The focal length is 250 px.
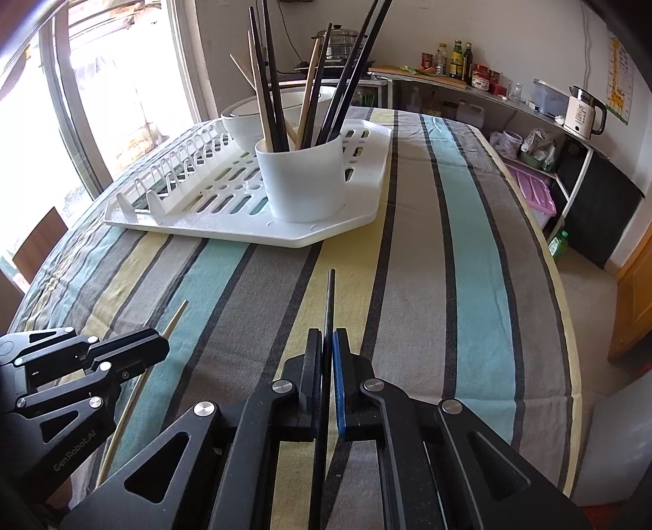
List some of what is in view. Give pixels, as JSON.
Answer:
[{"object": "slim black chopstick", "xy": [331, 297]}]

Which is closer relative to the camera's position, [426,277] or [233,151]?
[426,277]

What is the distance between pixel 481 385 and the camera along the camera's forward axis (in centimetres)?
11.3

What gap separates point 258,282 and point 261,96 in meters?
0.153

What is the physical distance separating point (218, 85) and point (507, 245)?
1.298 m

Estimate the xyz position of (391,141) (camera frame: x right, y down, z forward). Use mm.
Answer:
(91, -179, 297)

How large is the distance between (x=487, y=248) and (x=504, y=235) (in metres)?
0.033

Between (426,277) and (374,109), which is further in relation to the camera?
(374,109)

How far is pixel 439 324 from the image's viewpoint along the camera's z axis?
0.465 feet

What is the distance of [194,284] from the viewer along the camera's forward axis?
17.5 cm

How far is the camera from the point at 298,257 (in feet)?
0.605

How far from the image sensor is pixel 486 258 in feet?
0.558

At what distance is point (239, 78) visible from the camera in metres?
0.935

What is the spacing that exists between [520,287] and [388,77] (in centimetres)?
106.1

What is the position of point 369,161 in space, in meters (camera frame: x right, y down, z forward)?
(0.049, -0.121, 0.249)

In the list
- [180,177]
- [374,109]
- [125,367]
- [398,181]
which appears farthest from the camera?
[374,109]

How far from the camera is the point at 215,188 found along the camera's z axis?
25.5cm

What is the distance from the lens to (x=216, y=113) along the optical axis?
0.967m
